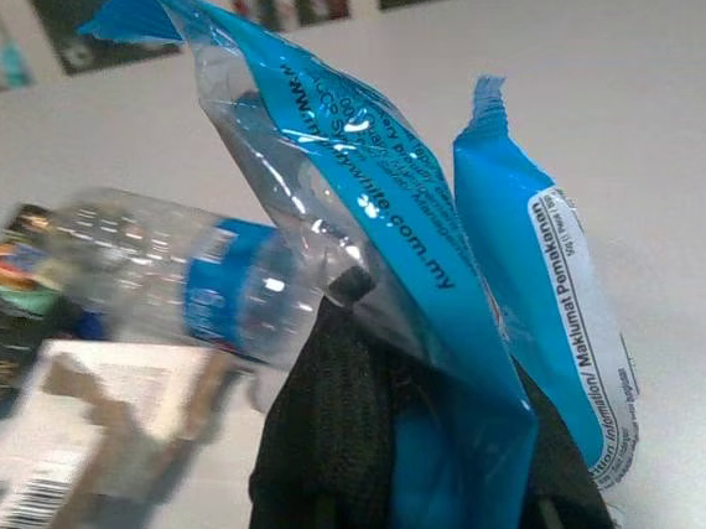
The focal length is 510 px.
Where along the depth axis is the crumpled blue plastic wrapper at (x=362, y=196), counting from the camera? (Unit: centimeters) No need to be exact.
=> approximately 7 centimeters
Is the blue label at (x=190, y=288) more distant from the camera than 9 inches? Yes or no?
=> no
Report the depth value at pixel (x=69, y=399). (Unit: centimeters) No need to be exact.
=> approximately 17 centimeters
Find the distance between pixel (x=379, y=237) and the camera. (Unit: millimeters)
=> approximately 65 millimeters
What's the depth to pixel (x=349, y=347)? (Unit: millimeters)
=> approximately 68 millimeters
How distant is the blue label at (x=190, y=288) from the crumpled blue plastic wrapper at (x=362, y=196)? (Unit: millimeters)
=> approximately 120 millimeters
